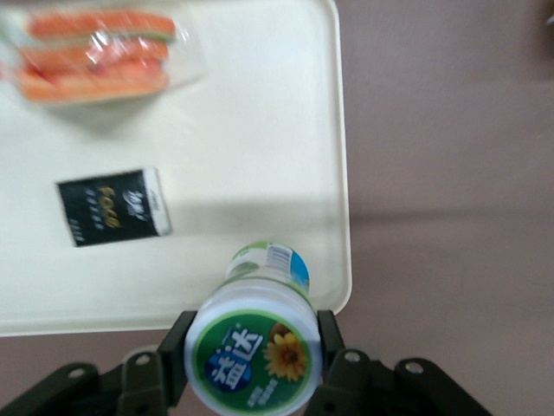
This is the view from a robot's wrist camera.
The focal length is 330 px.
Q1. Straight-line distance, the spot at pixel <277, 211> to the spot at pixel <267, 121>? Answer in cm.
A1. 7.2 centimeters

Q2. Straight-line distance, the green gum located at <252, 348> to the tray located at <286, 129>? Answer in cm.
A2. 18.1 centimeters

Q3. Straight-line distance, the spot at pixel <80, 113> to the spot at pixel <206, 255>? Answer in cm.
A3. 15.3 centimeters

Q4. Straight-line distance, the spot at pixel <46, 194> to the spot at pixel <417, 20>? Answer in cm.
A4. 32.9 centimeters

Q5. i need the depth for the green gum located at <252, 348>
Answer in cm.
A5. 12.0 centimeters

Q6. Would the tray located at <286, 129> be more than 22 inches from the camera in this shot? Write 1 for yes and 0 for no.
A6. 0

